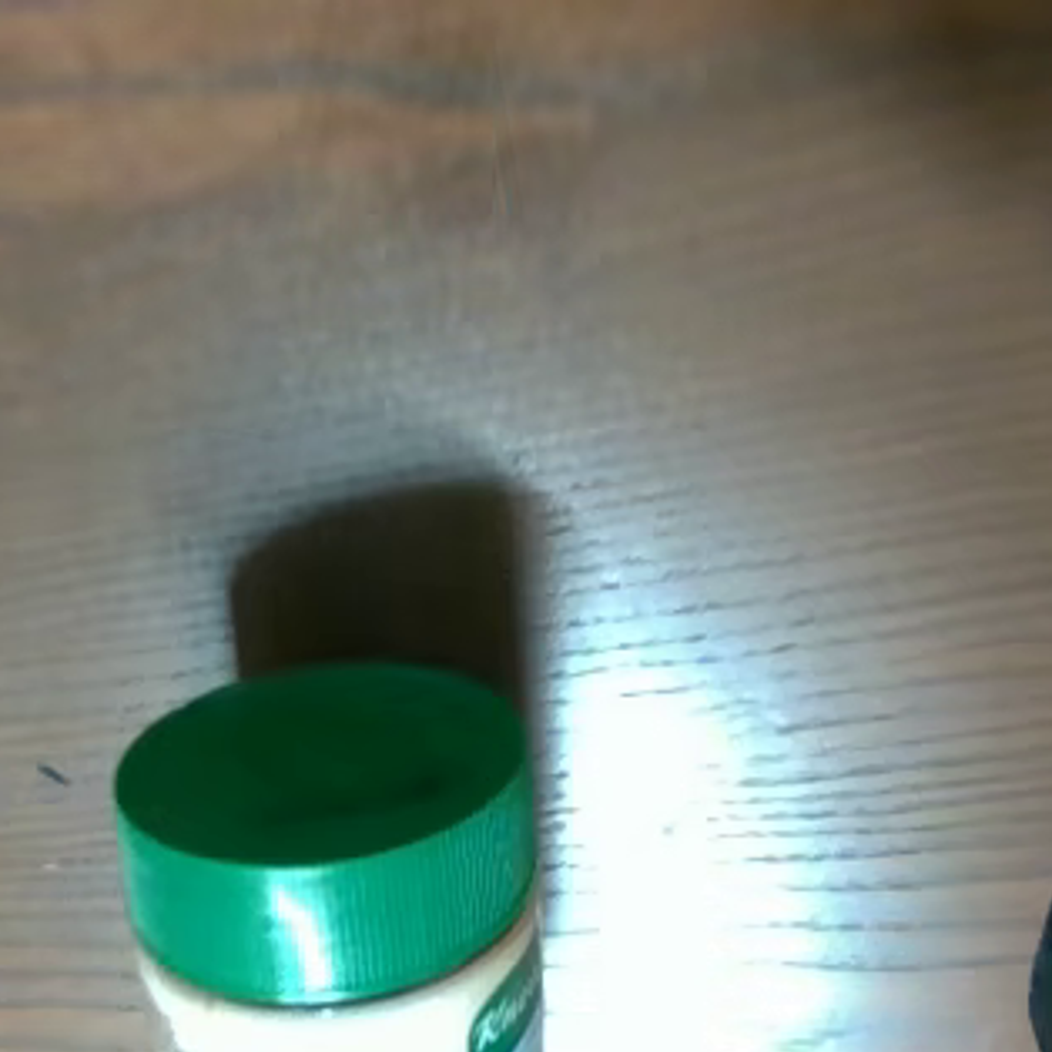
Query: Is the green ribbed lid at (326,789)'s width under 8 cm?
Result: yes
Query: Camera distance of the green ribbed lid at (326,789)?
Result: 15.5 cm
